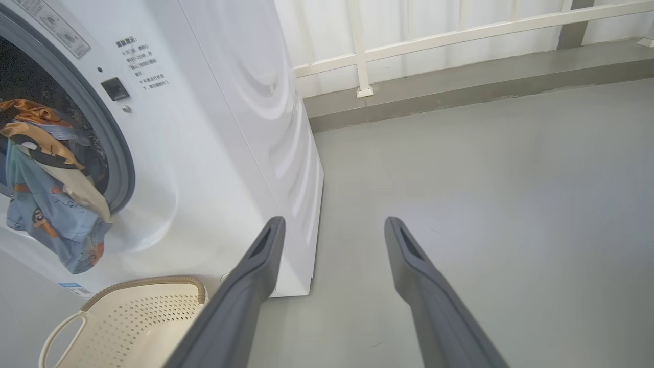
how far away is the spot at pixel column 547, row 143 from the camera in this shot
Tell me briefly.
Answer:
The spot at pixel column 547, row 143 has a depth from the camera of 695 mm.
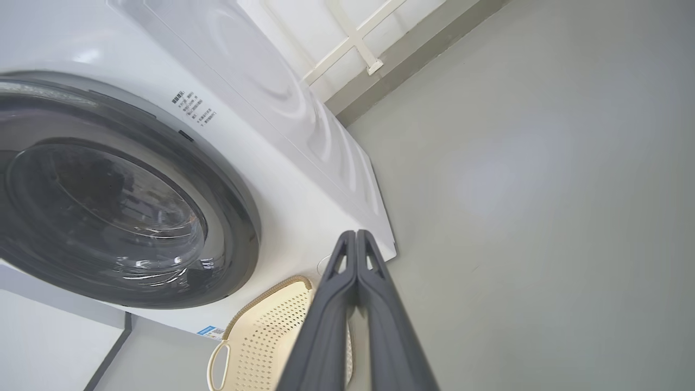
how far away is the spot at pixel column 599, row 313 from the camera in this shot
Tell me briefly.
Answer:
The spot at pixel column 599, row 313 has a depth from the camera of 322 mm.
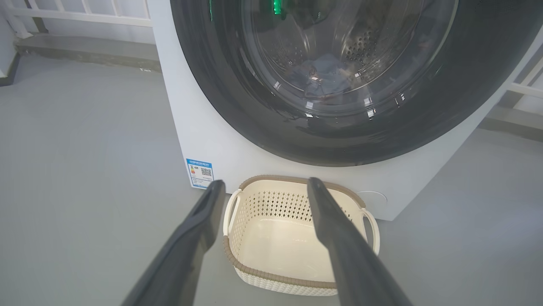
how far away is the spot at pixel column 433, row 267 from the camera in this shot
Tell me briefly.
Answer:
The spot at pixel column 433, row 267 has a depth from the camera of 495 mm.
